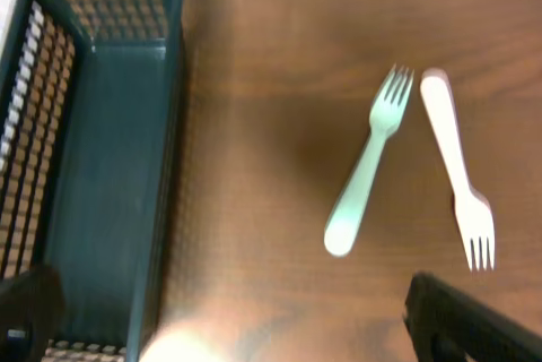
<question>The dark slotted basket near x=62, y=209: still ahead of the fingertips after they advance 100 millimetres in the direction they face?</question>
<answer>Yes.</answer>
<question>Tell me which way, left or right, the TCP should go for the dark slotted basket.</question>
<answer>Left.</answer>
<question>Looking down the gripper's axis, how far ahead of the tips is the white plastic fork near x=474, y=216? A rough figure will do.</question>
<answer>Approximately 169 millimetres.</answer>
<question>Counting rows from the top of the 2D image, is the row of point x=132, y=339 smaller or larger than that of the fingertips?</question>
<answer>Larger.</answer>
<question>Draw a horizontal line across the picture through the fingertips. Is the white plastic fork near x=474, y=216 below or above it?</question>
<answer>Above.</answer>
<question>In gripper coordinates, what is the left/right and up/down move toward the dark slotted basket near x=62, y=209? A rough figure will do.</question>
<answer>148 millimetres left; 98 millimetres down.</answer>
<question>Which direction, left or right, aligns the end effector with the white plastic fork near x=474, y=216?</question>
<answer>Right.</answer>
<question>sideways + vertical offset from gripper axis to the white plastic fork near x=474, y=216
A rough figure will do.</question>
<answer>188 millimetres right; 84 millimetres down.</answer>
